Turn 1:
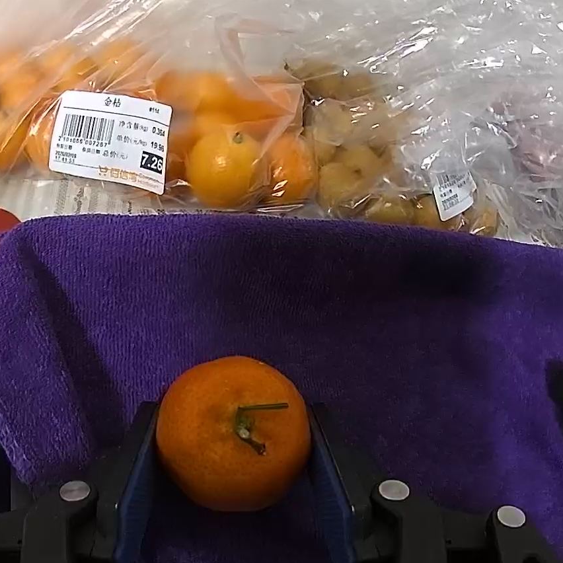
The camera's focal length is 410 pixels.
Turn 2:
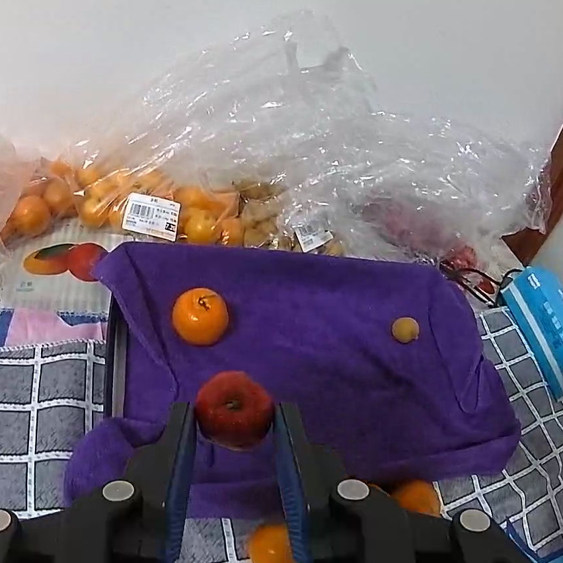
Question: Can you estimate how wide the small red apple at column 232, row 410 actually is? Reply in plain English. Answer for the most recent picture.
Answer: Best guess: 0.023 metres.

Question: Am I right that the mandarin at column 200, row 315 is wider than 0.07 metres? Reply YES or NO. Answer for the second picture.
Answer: NO.

